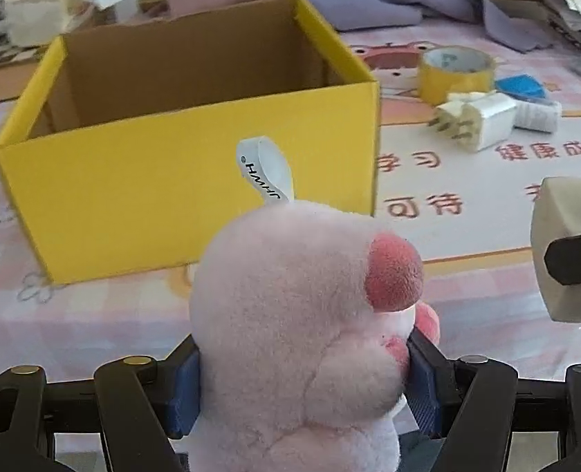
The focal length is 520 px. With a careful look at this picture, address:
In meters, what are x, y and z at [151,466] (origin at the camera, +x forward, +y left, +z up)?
(0.067, 0.020, -0.033)

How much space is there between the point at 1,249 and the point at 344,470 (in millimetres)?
366

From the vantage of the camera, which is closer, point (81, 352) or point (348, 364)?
point (348, 364)

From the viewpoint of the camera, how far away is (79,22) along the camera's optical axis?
2.066ft

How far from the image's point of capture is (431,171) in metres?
0.429

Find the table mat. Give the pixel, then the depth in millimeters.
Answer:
(509, 178), 416 millimeters

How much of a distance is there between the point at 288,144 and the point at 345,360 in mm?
211

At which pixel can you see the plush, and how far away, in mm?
(301,344), 116 mm

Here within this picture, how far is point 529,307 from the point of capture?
0.327 m

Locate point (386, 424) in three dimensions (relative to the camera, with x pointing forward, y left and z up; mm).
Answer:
(122, -24, -48)

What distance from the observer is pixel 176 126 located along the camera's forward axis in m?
0.287

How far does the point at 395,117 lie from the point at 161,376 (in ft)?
1.448

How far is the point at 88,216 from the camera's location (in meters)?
0.323

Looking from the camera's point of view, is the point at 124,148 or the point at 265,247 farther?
the point at 124,148

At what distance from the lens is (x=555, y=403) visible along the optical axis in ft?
0.275

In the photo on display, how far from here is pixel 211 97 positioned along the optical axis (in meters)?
0.497

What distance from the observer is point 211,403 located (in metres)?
0.120

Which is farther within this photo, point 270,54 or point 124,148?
point 270,54

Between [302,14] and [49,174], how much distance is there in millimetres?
265
